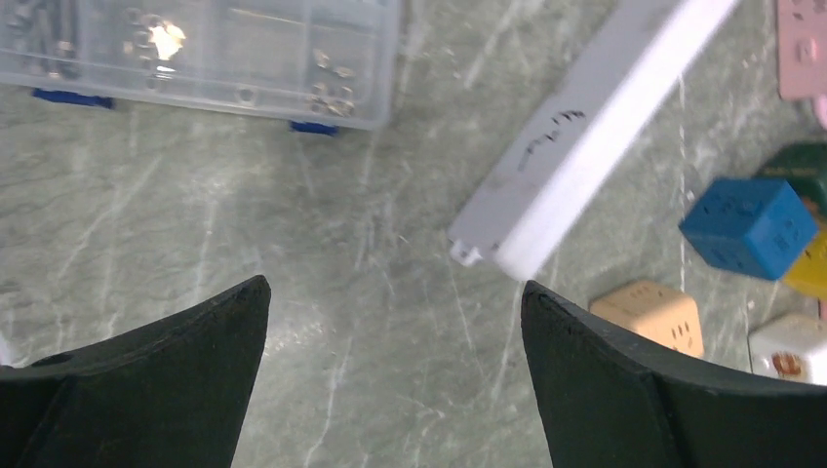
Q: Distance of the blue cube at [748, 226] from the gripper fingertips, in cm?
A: 31 cm.
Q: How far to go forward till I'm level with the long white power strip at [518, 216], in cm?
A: 8 cm.
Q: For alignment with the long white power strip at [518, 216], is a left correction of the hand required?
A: No.
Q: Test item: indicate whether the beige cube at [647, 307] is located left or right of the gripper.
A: Right.
